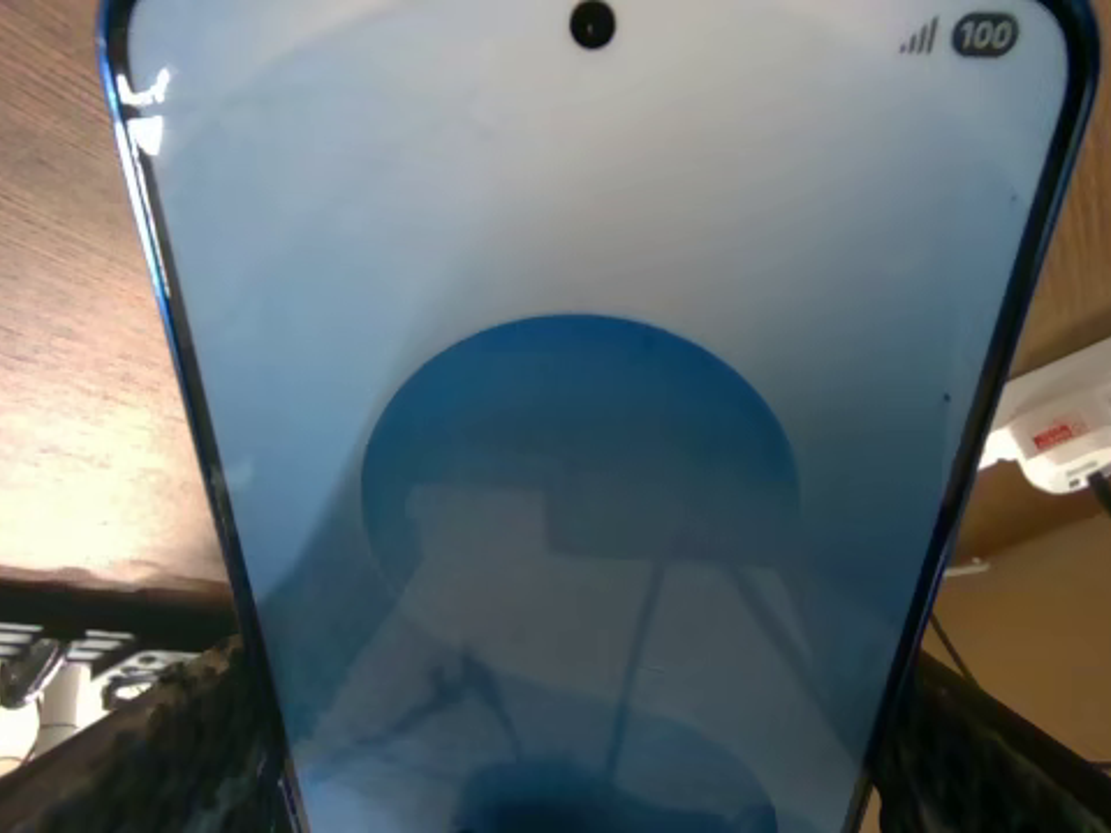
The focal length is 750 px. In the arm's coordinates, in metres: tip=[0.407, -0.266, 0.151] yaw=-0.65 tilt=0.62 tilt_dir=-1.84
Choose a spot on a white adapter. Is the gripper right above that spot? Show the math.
White adapter: at (1056, 424)
Going straight down, the gripper lands at: (584, 683)
Gap right in the picture ≈ 0.283 m
Gap up in the picture ≈ -0.236 m, ignoring height (the point only appears above the landing spot because of the viewpoint)
Picture right, in the arm's axes = (cos(yaw), sin(yaw)) = (cos(-0.65), sin(-0.65)) = (0.796, -0.605)
Picture up, in the arm's axes = (-sin(yaw), cos(yaw)) = (0.605, 0.796)
Move = gap right × picture right + gap up × picture up = 0.283 × (0.796, -0.605) + (-0.236) × (0.605, 0.796) = (0.082, -0.359) m
Target = tip + move = (0.407, -0.266) + (0.082, -0.359) = (0.489, -0.625) m
Distance to move = √(0.082² + (-0.359)²) = 0.368 m
Lined up (within 0.02 m)? 0.368 ≥ 0.02, so no
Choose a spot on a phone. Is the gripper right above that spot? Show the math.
Phone: at (598, 251)
Going straight down, the gripper lands at: (584, 683)
Gap right in the picture ≈ 0.007 m
Gap up in the picture ≈ 0.053 m
Picture right, in the arm's axes = (cos(yaw), sin(yaw)) = (cos(-0.65), sin(-0.65)) = (0.796, -0.605)
Picture up, in the arm's axes = (-sin(yaw), cos(yaw)) = (0.605, 0.796)
Move = gap right × picture right + gap up × picture up = 0.007 × (0.796, -0.605) + 0.053 × (0.605, 0.796) = (0.038, 0.038) m
Target = tip + move = (0.407, -0.266) + (0.038, 0.038) = (0.445, -0.228) m
Distance to move = √(0.038² + 0.038²) = 0.054 m
Lined up (within 0.02 m)? 0.054 ≥ 0.02, so no
